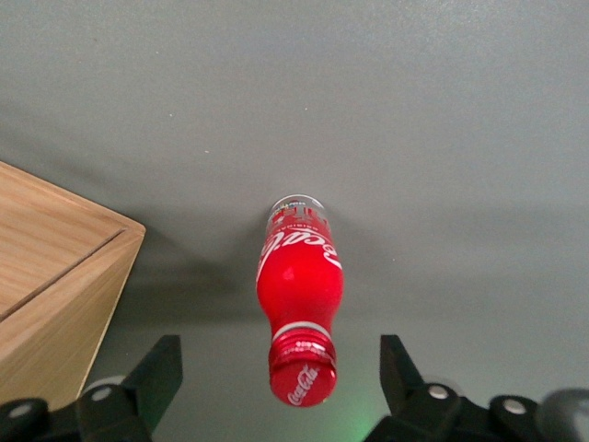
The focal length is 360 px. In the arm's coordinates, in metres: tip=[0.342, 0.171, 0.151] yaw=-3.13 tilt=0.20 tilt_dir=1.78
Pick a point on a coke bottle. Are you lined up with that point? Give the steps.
Coke bottle: pixel (299, 300)
Spot straight below the gripper: (276, 343)
Offset right in the image ≈ 0.011 m
Offset up in the image ≈ 0.008 m
Image right, in the arm's axes = (cos(yaw), sin(yaw)) = (cos(-3.13), sin(-3.13)) = (-1.000, -0.012)
Image up, in the arm's axes = (-sin(yaw), cos(yaw)) = (0.012, -1.000)
Move = offset right · image right + offset up · image up = 0.011 · (-1.000, -0.012) + 0.008 · (0.012, -1.000) = (-0.011, -0.008) m
New position = tip + move = (0.342, 0.171) + (-0.011, -0.008) = (0.331, 0.163) m
Distance to move = √((-0.011)² + (-0.008)²) = 0.014 m
Lined up (within 0.02 m)? 0.014 < 0.02, so yes
